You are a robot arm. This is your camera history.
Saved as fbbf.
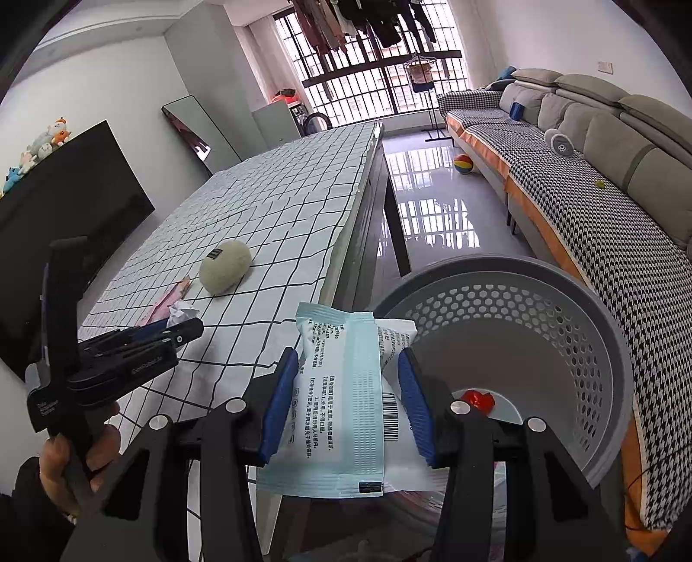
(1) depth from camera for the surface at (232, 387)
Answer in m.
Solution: 0.20 m.
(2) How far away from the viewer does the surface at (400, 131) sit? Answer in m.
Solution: 3.15 m.
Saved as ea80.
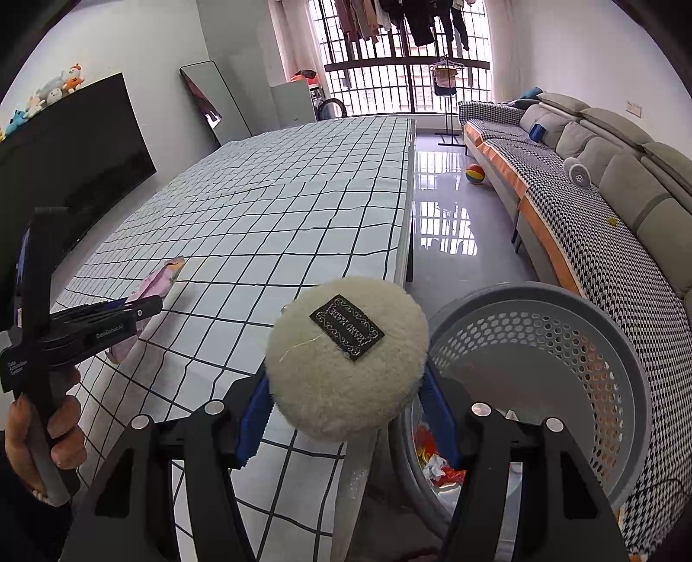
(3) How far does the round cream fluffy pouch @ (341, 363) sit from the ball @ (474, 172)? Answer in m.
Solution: 2.26 m.
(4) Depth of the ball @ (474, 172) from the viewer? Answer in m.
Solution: 1.82 m.
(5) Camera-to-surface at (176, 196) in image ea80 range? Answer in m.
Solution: 0.58 m.
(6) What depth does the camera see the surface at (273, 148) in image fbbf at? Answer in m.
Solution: 2.11 m.
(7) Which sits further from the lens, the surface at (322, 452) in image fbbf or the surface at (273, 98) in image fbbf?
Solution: The surface at (273, 98) in image fbbf.
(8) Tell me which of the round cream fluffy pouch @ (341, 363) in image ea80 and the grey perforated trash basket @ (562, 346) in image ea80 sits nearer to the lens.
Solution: The round cream fluffy pouch.
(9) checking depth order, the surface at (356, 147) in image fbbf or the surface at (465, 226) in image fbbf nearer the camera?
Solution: The surface at (356, 147) in image fbbf.
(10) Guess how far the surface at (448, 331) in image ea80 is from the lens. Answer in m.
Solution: 0.24 m.
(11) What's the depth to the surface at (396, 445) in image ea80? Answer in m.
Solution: 0.16 m.
